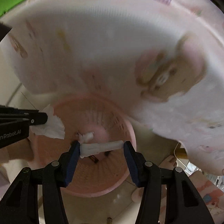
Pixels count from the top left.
Please tell me the depth of the spot at pixel x=105, y=73 as seen from the camera. (in millimeters) 120 mm
Find the distance between the white wad at x=87, y=135 and the camera. (in millimeters) 416 mm
camera to the spot at pixel x=46, y=51 distance pls
(in millimeters) 115 mm
